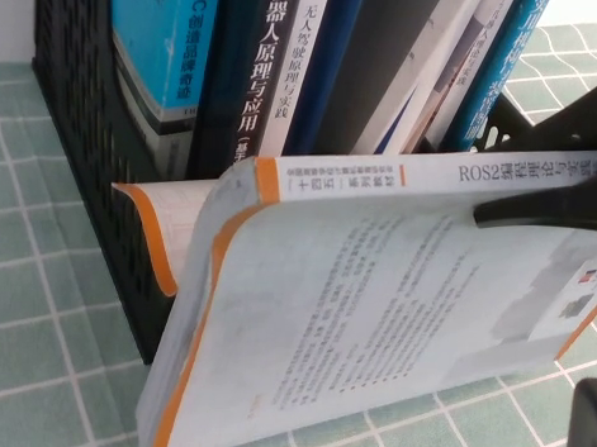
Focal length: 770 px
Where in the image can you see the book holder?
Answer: (96, 115)
